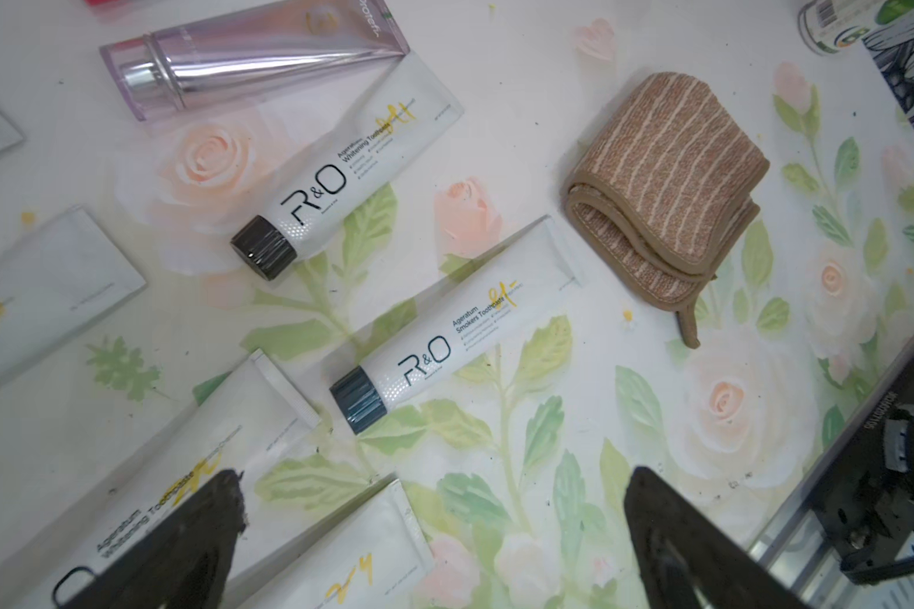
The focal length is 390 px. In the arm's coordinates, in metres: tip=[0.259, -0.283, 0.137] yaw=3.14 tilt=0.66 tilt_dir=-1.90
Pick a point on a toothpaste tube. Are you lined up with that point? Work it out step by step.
Toothpaste tube: at (454, 333)
Where the gripper would land, going straight down: (391, 410)
Error right in the image: about 0.034 m
Error up in the image: about 0.038 m
Image right, in the arm's axes = (cos(yaw), sin(yaw)) = (cos(3.14), sin(3.14)) = (-1.000, 0.002)
Image up, in the arm's axes = (-sin(yaw), cos(yaw)) = (-0.002, -1.000)
Move = error right * image right + error up * image up = 0.034 * (-1.000, 0.002) + 0.038 * (-0.002, -1.000) = (-0.034, -0.038) m
Target = tip + move = (0.259, -0.283) + (-0.034, -0.038) = (0.225, -0.321) m
Distance to move = sqrt((-0.034)^2 + (-0.038)^2) = 0.051 m
Lined up (within 0.02 m)? 0.051 >= 0.02, so no
